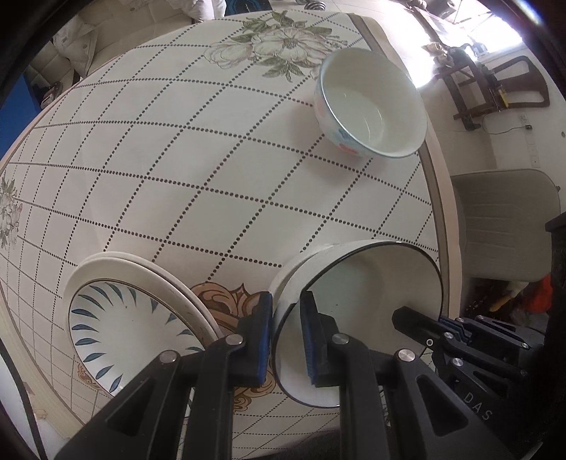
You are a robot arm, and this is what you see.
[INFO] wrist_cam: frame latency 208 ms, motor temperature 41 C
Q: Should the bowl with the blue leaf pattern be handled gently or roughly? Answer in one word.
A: Gently
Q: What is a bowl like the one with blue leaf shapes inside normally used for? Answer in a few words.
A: Holding or serving food
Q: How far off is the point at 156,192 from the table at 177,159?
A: approximately 0.036 m
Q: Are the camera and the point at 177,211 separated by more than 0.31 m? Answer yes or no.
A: no
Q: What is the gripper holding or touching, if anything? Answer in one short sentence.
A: The gripper has its fingers around a white, round container with a dark rim.
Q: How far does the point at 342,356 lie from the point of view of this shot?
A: approximately 0.068 m
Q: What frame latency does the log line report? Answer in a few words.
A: 208 ms
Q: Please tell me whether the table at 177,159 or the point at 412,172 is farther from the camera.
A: the point at 412,172
